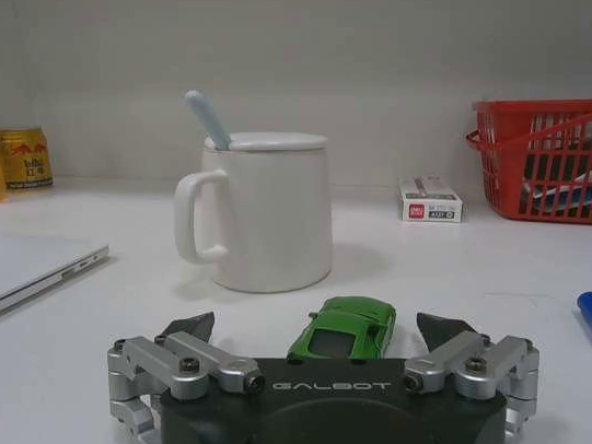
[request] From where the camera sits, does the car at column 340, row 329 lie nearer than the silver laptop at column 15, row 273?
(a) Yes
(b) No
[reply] (a)
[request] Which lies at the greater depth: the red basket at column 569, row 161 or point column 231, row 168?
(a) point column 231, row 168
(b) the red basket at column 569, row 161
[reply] (b)
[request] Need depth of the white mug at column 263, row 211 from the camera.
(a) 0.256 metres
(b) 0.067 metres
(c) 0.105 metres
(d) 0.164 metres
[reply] (a)
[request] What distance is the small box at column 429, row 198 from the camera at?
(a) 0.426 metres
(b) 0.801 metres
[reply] (a)
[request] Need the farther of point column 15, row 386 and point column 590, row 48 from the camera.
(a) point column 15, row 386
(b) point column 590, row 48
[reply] (b)
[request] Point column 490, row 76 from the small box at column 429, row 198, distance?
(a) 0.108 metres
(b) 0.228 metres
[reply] (b)
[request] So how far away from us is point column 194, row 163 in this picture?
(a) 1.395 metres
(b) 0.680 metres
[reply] (b)
